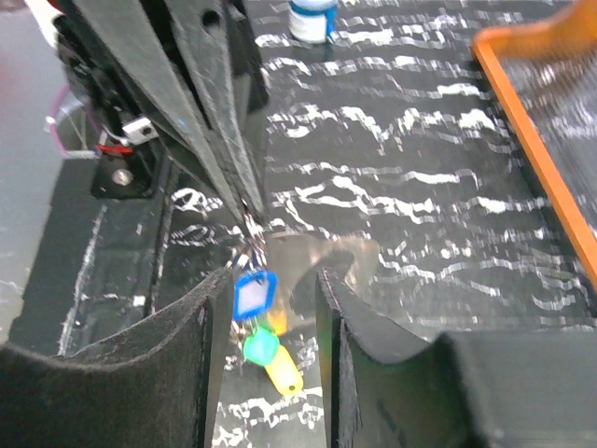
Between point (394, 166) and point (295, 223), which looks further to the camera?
point (394, 166)

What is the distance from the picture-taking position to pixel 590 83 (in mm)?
527

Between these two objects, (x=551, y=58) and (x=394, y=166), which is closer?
(x=394, y=166)

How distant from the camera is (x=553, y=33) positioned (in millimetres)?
527

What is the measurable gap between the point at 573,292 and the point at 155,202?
42.9cm

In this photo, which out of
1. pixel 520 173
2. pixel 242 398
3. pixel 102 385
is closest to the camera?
pixel 102 385

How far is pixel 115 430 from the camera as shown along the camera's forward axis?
0.182ft

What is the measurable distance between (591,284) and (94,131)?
561 millimetres

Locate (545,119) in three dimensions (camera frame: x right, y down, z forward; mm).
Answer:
(303, -129, 498)

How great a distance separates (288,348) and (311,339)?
0.85 inches

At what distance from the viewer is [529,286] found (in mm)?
388

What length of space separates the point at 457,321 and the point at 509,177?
187 millimetres

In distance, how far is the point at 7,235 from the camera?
411mm

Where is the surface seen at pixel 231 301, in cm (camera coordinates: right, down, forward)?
(-2.4, 2.8, 14.5)

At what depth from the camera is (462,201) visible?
43.6 cm

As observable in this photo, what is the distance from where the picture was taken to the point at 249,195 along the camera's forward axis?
16.0cm

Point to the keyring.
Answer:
[255, 293]

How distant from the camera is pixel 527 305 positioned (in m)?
0.378
